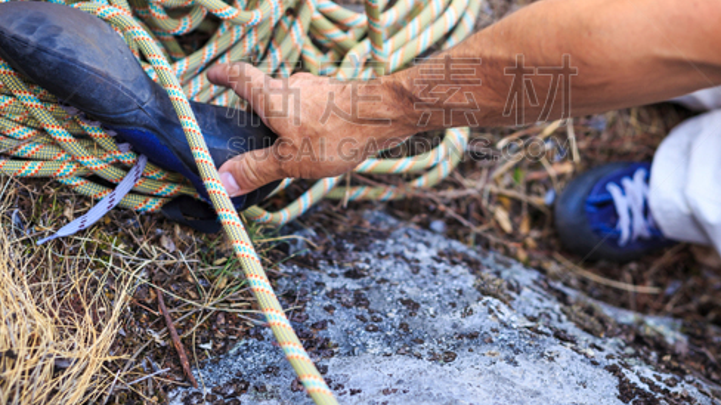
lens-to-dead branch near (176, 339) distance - 21 in
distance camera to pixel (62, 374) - 19 in
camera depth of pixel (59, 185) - 23 in
